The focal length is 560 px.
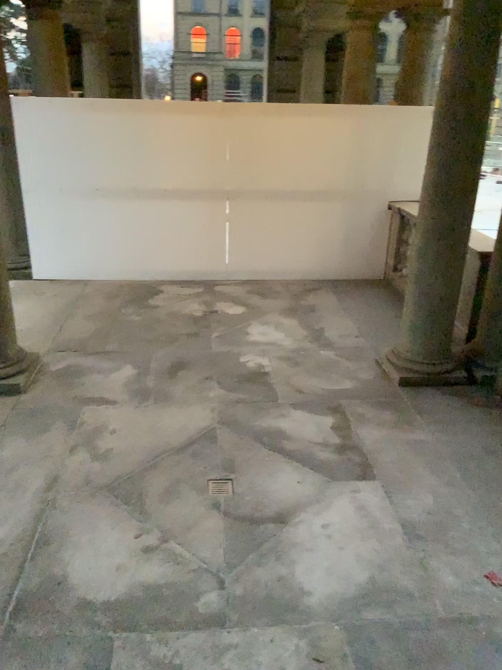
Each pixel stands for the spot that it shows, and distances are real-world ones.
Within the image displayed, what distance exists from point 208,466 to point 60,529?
964mm

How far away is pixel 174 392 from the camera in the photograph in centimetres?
448

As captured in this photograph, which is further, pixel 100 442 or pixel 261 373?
pixel 261 373

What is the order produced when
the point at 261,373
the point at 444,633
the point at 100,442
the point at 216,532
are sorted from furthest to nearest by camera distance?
the point at 261,373, the point at 100,442, the point at 216,532, the point at 444,633

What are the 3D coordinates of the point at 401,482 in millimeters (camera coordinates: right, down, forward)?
(925, 903, 3461)

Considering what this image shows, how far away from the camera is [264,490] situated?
3.38 m

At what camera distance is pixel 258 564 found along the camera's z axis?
2.84 metres

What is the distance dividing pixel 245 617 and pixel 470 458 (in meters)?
1.92

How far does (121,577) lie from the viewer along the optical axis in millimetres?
2732

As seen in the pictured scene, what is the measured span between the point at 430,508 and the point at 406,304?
1.86 meters

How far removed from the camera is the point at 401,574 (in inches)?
110

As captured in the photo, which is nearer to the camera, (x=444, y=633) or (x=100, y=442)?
(x=444, y=633)

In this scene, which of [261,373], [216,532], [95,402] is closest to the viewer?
[216,532]

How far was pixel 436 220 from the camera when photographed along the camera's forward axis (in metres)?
4.25

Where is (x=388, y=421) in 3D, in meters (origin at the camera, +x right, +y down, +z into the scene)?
(1.01, 0.63, 4.11)

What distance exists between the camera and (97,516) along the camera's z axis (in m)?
3.12

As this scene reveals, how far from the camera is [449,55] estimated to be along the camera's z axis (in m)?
3.86

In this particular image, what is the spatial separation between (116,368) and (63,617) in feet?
8.27

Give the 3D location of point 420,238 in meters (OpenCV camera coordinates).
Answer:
(1.32, -0.75, 4.37)

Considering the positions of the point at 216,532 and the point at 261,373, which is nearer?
the point at 216,532

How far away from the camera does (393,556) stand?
2896mm

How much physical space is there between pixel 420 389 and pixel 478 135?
1.97 meters

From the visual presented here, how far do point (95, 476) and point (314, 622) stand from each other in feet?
5.22
